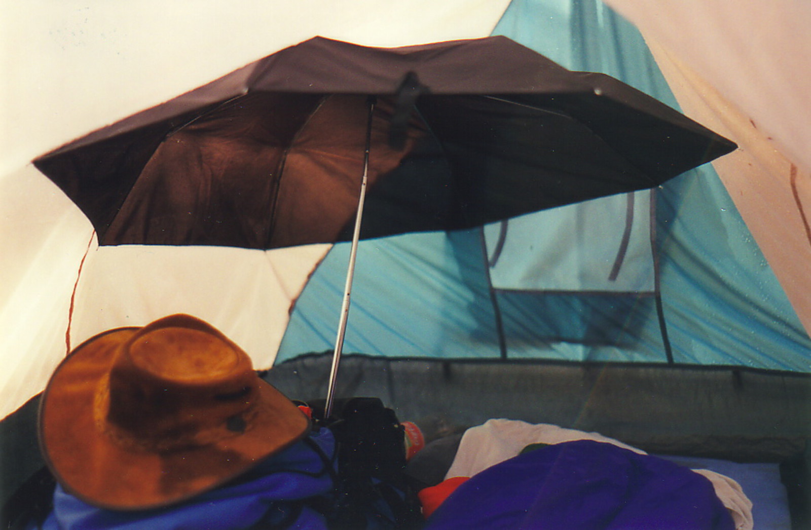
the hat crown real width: 0.5 feet
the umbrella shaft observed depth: 4.0 feet
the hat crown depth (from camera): 2.5 feet
